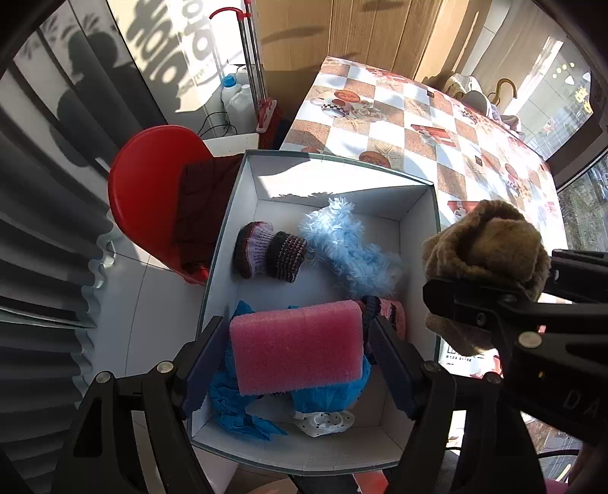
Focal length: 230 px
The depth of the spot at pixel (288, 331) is 10.3 cm.
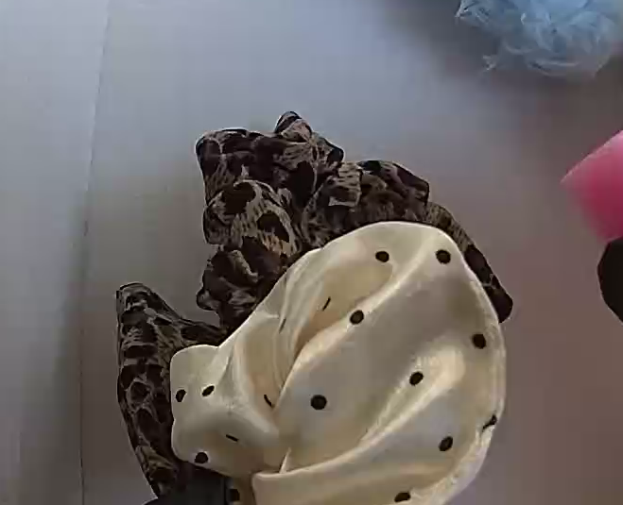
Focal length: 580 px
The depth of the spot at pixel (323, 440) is 8.5 cm.
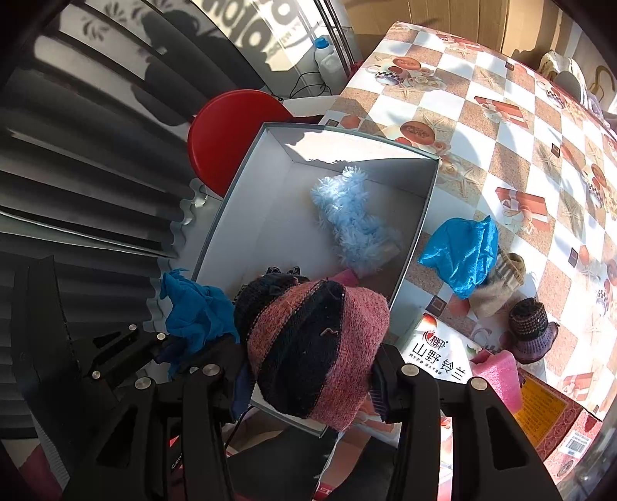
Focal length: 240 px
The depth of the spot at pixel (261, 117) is 54.4 cm.
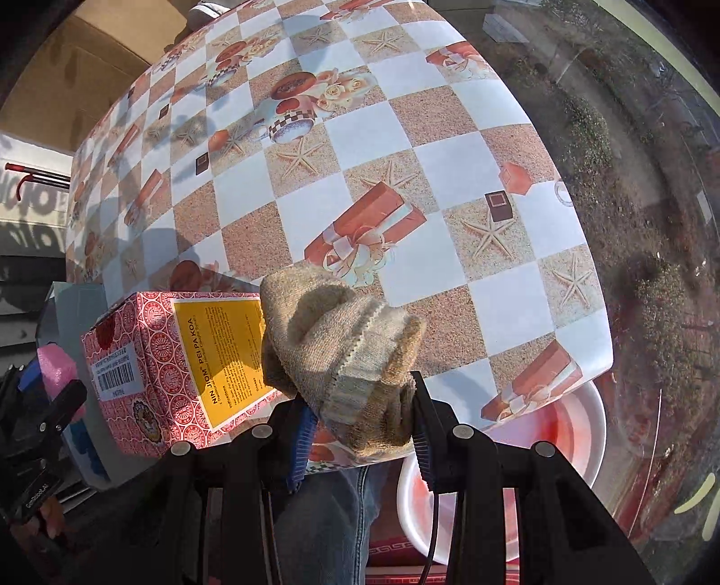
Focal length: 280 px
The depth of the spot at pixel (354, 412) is 8.8 cm.
